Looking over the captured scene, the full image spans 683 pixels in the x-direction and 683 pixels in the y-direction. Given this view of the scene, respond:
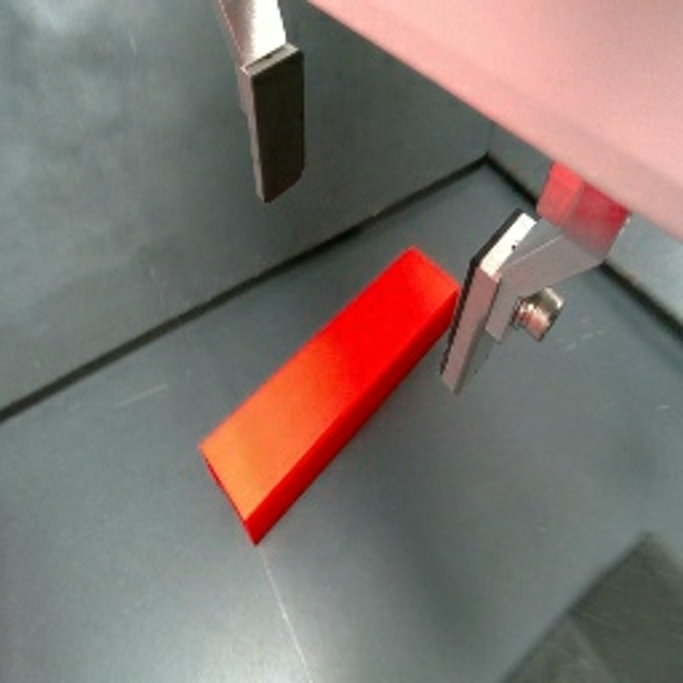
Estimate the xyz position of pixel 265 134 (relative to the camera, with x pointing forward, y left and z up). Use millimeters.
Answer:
(137, 22, 52)

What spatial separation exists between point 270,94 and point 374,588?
154mm

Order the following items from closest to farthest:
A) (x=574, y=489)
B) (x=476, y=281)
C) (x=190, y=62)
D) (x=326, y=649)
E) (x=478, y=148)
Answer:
(x=476, y=281)
(x=326, y=649)
(x=574, y=489)
(x=190, y=62)
(x=478, y=148)

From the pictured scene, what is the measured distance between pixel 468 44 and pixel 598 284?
10.16 inches

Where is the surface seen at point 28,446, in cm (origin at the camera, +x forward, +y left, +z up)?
(22.3, 16.5, -4.2)

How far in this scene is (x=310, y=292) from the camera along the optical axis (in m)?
0.273

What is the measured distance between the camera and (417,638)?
174 millimetres

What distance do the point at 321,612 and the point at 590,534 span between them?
127 mm

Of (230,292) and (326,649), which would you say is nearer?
(326,649)

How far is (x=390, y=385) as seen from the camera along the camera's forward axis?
0.746ft

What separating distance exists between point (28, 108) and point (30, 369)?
10.5cm

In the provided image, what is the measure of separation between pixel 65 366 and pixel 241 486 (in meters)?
0.128

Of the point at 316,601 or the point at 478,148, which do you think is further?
the point at 478,148

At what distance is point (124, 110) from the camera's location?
23.6 cm

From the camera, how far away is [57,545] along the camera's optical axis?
0.646 feet

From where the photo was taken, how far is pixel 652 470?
0.679 ft

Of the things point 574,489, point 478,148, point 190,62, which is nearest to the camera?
point 574,489

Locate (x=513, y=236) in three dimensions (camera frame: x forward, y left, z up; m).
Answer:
(0.108, -0.047, 0.021)

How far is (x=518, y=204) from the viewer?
0.310 metres

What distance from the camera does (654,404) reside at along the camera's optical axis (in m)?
0.225

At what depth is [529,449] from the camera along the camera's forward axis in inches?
8.44

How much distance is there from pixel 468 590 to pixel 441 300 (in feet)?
0.370

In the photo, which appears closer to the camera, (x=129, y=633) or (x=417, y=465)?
(x=129, y=633)
